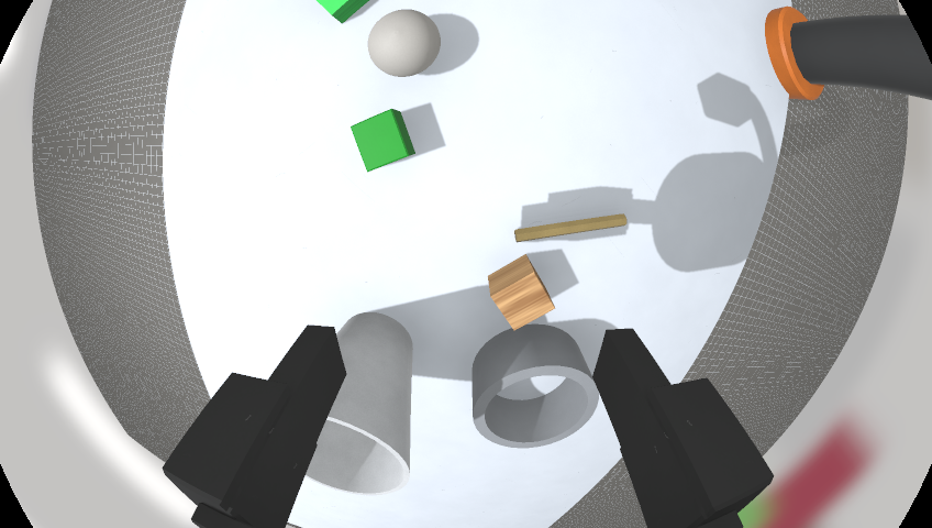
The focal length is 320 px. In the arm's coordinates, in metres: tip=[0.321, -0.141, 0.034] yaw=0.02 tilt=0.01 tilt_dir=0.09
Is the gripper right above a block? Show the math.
Block: at (519, 293)
Going straight down, the gripper lands at: (468, 246)
Error right in the image ≈ 0.030 m
Error up in the image ≈ -0.020 m
Image right, in the arm's axes = (cos(yaw), sin(yaw)) = (cos(0.02), sin(0.02)) = (1.000, 0.020)
Image up, in the arm's axes = (-sin(yaw), cos(yaw)) = (-0.020, 1.000)
Move = error right * image right + error up * image up = 0.030 * (1.000, 0.020) + (-0.020) * (-0.020, 1.000) = (0.030, -0.019) m
New position = tip + move = (0.321, -0.141) + (0.030, -0.019) = (0.351, -0.160) m
Distance to move = sqrt(0.030^2 + (-0.019)^2) = 0.036 m
Lined up (within 0.02 m)? 0.036 >= 0.02, so no
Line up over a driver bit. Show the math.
Driver bit: at (569, 228)
Going straight down, the gripper lands at: (468, 246)
Error right in the image ≈ 0.064 m
Error up in the image ≈ 0.016 m
Image right, in the arm's axes = (cos(yaw), sin(yaw)) = (cos(0.02), sin(0.02)) = (1.000, 0.020)
Image up, in the arm's axes = (-sin(yaw), cos(yaw)) = (-0.020, 1.000)
Move = error right * image right + error up * image up = 0.064 * (1.000, 0.020) + 0.016 * (-0.020, 1.000) = (0.064, 0.017) m
New position = tip + move = (0.321, -0.141) + (0.064, 0.017) = (0.385, -0.124) m
Distance to move = sqrt(0.064^2 + 0.017^2) = 0.066 m
Already lined up (within 0.02 m)? 0.066 >= 0.02, so no
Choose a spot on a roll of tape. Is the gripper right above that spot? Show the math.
Roll of tape: at (539, 413)
Going straight down, the gripper lands at: (468, 246)
Error right in the image ≈ 0.061 m
Error up in the image ≈ -0.144 m
Image right, in the arm's axes = (cos(yaw), sin(yaw)) = (cos(0.02), sin(0.02)) = (1.000, 0.020)
Image up, in the arm's axes = (-sin(yaw), cos(yaw)) = (-0.020, 1.000)
Move = error right * image right + error up * image up = 0.061 * (1.000, 0.020) + (-0.144) * (-0.020, 1.000) = (0.064, -0.143) m
New position = tip + move = (0.321, -0.141) + (0.064, -0.143) = (0.385, -0.284) m
Distance to move = sqrt(0.064^2 + (-0.143)^2) = 0.157 m
Lined up (within 0.02 m)? 0.157 >= 0.02, so no
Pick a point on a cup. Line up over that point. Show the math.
Cup: at (368, 410)
Going straight down, the gripper lands at: (468, 246)
Error right in the image ≈ -0.049 m
Error up in the image ≈ -0.049 m
Image right, in the arm's axes = (cos(yaw), sin(yaw)) = (cos(0.02), sin(0.02)) = (1.000, 0.020)
Image up, in the arm's axes = (-sin(yaw), cos(yaw)) = (-0.020, 1.000)
Move = error right * image right + error up * image up = -0.049 * (1.000, 0.020) + (-0.049) * (-0.020, 1.000) = (-0.048, -0.050) m
New position = tip + move = (0.321, -0.141) + (-0.048, -0.050) = (0.273, -0.191) m
Distance to move = sqrt((-0.048)^2 + (-0.050)^2) = 0.069 m
Already lined up (within 0.02 m)? 0.069 >= 0.02, so no
